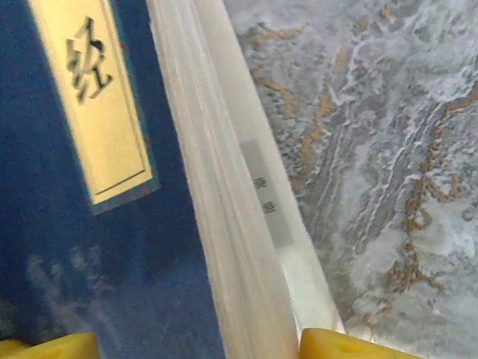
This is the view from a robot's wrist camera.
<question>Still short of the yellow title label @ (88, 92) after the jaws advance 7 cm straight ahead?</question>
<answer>No</answer>
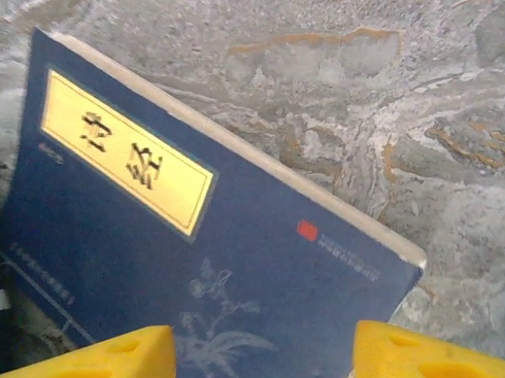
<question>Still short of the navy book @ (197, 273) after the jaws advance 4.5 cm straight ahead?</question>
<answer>Yes</answer>
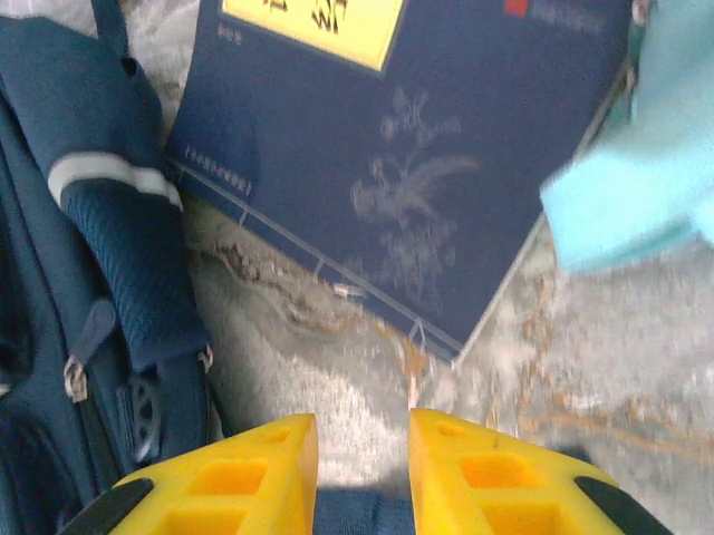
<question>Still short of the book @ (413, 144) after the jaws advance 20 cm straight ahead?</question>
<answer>No</answer>
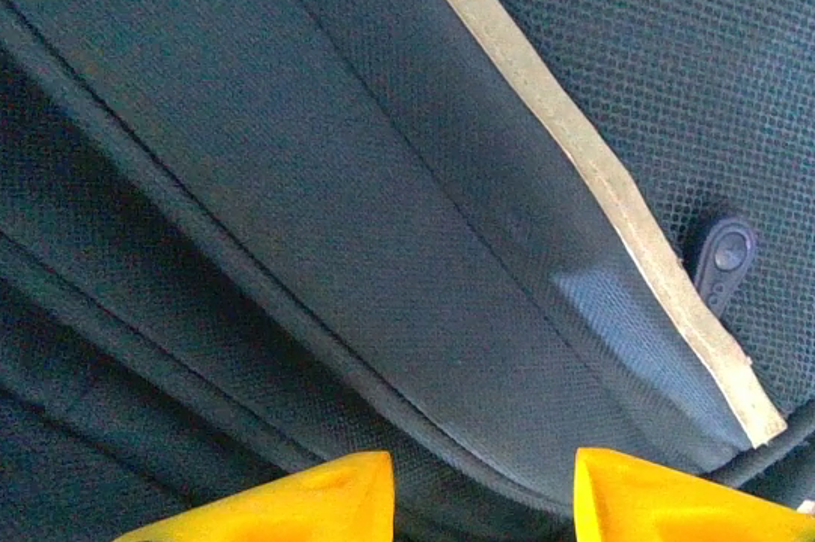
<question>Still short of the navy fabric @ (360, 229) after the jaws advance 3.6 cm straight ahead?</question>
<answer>No</answer>
